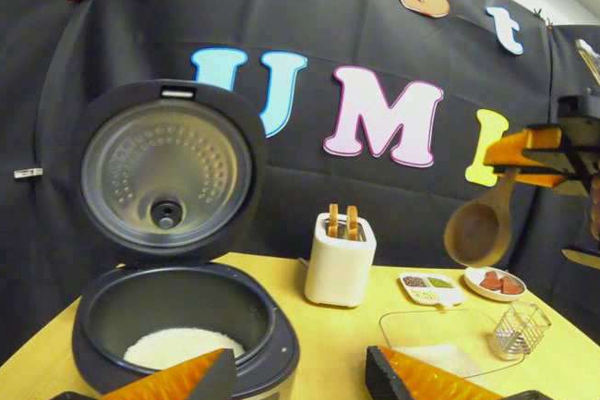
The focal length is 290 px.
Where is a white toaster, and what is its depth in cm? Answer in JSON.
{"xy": [340, 259], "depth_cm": 54.8}
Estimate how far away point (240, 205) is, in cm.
37.6
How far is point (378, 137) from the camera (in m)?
0.784
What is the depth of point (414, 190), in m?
0.831
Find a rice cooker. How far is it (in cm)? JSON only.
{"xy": [184, 318], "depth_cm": 37.7}
